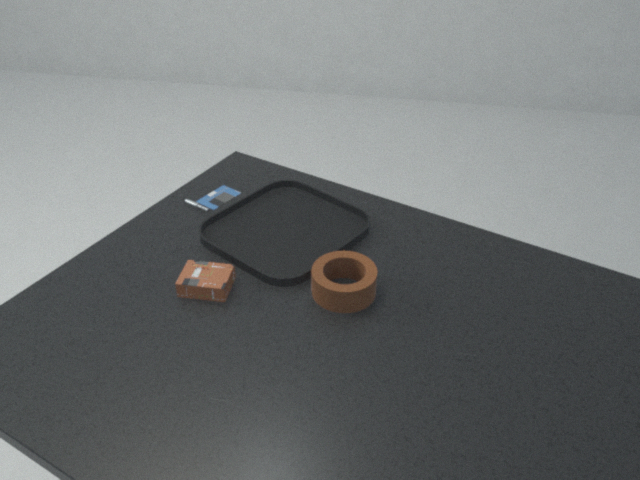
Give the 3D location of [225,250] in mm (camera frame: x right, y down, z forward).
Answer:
(-180, 20, 1200)

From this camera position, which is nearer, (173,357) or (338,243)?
(173,357)

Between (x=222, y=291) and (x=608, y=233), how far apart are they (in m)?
2.28

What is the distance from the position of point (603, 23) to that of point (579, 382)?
3.21 meters

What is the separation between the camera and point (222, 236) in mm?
1265

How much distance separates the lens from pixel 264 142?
3542mm

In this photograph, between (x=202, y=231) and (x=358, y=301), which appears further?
(x=202, y=231)

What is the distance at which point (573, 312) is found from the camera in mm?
1091

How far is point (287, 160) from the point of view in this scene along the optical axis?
337.5 cm

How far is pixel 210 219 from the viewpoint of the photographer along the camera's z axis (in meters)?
1.29

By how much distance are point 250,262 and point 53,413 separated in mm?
433

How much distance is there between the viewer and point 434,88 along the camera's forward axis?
3952mm

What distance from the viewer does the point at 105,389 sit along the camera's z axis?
0.95 m

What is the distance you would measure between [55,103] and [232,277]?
3.33 metres

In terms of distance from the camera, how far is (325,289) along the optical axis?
107.1cm

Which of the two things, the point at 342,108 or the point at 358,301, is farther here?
the point at 342,108

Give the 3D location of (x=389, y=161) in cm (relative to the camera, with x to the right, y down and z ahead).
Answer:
(37.1, -41.9, 336.9)
